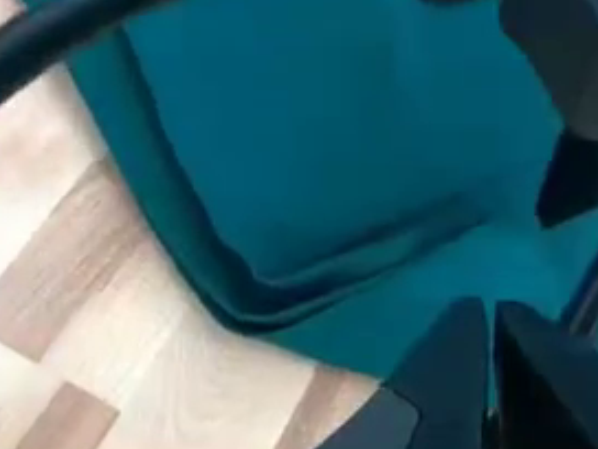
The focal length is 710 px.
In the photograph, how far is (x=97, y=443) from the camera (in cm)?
19.5

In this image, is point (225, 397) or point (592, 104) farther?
point (225, 397)

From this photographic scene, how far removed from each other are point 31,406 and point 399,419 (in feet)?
0.481

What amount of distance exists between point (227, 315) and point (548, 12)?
0.401 ft

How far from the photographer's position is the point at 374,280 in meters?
0.236

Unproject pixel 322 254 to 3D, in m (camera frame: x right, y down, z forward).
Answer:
(0.008, 0.009, 0.231)

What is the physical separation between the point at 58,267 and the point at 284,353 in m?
0.067

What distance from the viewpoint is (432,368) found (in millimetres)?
77

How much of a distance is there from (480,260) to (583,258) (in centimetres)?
5.5

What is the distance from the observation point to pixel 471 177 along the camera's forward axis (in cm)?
26.3

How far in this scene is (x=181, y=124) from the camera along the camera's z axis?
21.9 cm

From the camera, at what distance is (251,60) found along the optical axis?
23.2 centimetres

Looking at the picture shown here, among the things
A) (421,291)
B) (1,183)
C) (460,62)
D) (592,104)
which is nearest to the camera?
(592,104)

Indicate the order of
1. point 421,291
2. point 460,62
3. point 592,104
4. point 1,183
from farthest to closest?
point 460,62, point 421,291, point 1,183, point 592,104

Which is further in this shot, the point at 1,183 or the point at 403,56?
the point at 403,56

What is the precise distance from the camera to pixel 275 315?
0.219m

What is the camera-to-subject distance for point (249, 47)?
0.232 meters

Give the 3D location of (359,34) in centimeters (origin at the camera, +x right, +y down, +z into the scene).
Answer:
(2.2, -6.8, 25.3)

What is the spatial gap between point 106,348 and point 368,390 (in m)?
0.081

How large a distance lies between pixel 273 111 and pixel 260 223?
37mm

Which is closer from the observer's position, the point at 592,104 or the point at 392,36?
the point at 592,104

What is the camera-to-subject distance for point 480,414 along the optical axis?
6.6 centimetres

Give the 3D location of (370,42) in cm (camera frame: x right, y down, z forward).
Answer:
(2.6, -6.5, 25.4)
